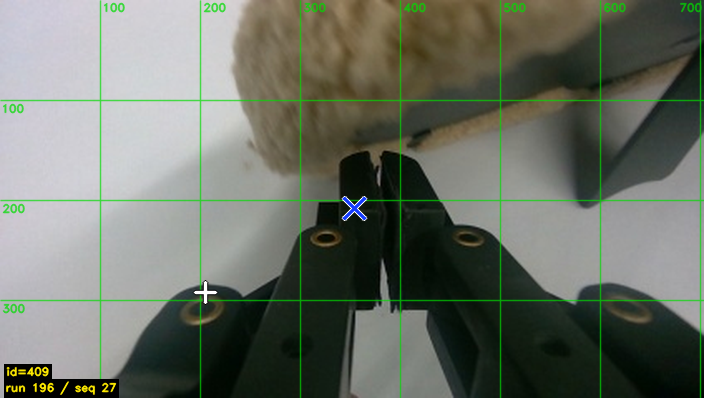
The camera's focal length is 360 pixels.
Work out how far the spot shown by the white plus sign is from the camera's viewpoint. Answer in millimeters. The depth is 63 millimeters.
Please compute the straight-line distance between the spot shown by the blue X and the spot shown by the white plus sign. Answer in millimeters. Just about 37 millimeters.
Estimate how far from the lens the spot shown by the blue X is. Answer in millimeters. It's roughly 84 millimeters from the lens.
